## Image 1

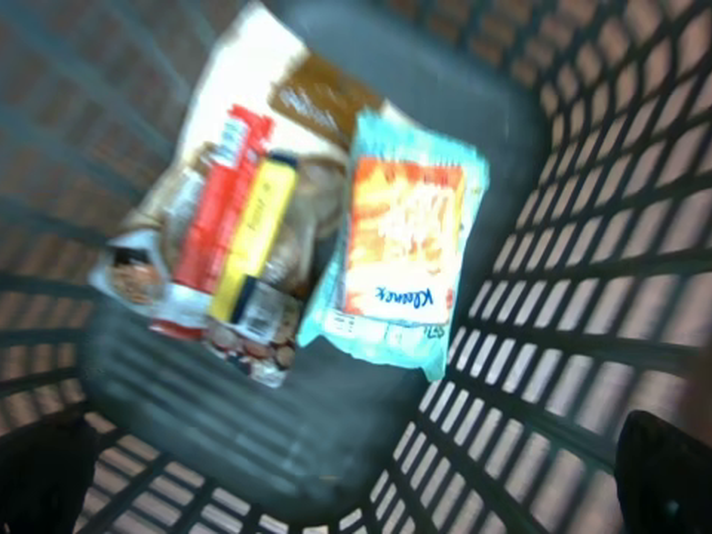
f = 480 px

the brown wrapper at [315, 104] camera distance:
324 mm
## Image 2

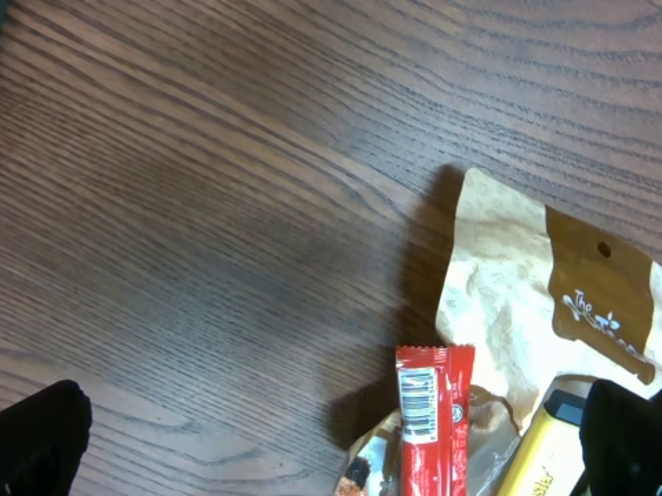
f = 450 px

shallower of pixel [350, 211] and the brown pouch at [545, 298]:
the brown pouch at [545, 298]
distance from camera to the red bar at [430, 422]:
189 mm
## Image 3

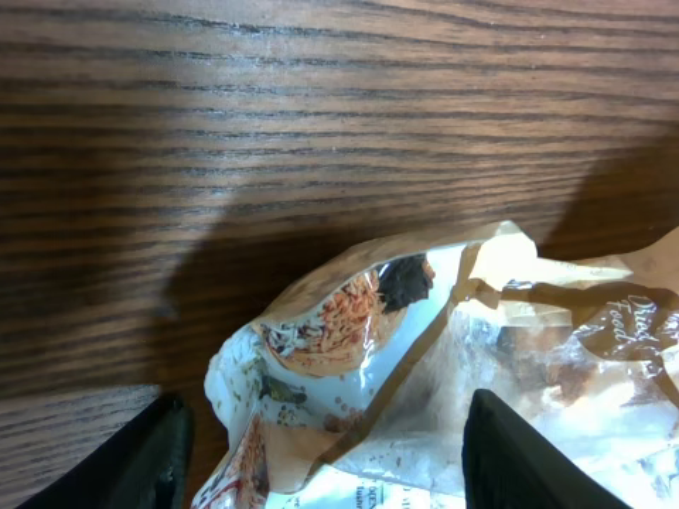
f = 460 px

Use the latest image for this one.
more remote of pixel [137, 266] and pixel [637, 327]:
pixel [637, 327]
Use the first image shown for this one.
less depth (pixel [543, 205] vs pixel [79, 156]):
pixel [79, 156]
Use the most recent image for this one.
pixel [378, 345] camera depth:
84 mm
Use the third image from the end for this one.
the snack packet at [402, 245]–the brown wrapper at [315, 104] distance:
149 mm
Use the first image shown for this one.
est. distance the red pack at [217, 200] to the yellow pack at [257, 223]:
31 mm
